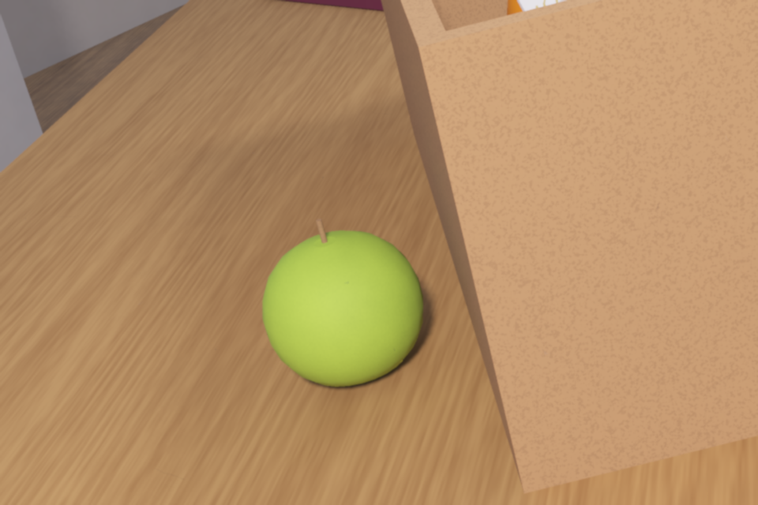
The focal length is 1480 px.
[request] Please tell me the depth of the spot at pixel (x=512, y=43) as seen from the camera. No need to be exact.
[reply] Approximately 46 centimetres
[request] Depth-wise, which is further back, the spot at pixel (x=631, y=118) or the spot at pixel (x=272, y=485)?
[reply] The spot at pixel (x=272, y=485)
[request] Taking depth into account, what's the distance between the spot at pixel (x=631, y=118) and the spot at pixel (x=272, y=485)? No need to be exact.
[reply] Approximately 21 centimetres
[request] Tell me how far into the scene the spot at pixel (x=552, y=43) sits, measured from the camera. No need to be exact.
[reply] Approximately 47 centimetres
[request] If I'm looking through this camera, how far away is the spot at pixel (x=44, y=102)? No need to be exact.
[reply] Approximately 386 centimetres
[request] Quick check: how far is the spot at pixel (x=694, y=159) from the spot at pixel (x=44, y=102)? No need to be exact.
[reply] Approximately 353 centimetres
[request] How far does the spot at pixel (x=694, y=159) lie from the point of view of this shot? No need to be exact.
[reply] Approximately 49 centimetres
